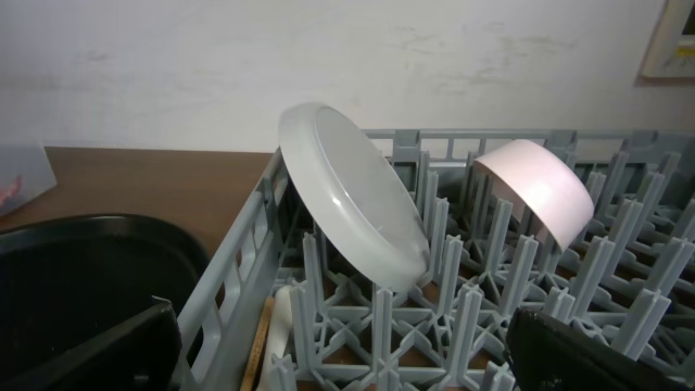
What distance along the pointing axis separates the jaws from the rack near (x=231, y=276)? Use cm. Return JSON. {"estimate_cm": 12.9}
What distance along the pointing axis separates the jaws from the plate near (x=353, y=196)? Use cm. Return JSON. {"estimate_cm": 14.8}
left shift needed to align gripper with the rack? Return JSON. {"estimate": true}
